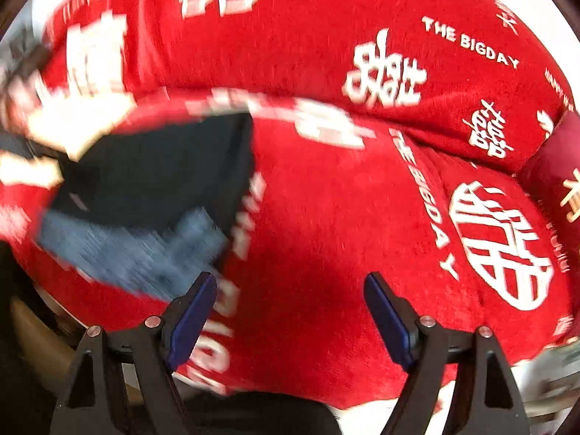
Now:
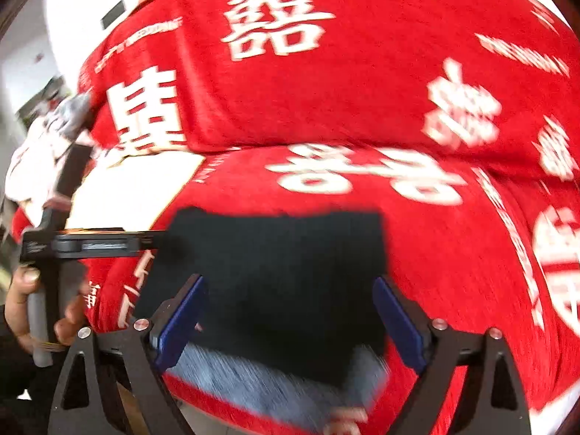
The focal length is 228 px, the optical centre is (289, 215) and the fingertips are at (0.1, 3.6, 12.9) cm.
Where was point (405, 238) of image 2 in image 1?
[291, 165]
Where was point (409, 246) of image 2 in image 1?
[295, 170]
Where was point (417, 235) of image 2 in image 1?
[305, 163]
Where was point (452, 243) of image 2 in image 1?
[347, 178]
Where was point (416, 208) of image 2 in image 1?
[310, 144]
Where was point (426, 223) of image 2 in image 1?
[319, 158]
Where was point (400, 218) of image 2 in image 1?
[289, 147]
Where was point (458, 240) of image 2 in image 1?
[353, 177]
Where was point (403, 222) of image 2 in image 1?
[292, 152]
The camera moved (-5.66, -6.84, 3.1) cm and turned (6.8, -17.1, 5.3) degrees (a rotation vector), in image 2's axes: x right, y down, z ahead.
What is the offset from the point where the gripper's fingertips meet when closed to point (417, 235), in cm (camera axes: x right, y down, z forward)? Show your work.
Same point in image 1: (305, 163)
Lens distortion: too large to triangulate
Depth by eye ≈ 26.7 cm
Right of the camera ≈ 16.9 cm
Down from the camera ≈ 2.6 cm
From the fingertips = (right, down, depth) - fingertips = (16.9, 2.6, 26.7) - (0.1, 3.6, 12.9) = (16.8, -1.0, 13.8) cm
Between the fingers? no
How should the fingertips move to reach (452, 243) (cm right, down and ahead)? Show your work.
Same point in image 1: (347, 178)
Lens distortion: too large to triangulate
Depth by eye ≈ 24.7 cm
Right of the camera ≈ 22.0 cm
Down from the camera ≈ 3.7 cm
From the fingertips = (right, down, depth) - fingertips = (22.0, 3.7, 24.7) - (0.1, 3.6, 12.9) = (21.9, 0.1, 11.8) cm
Between the fingers? no
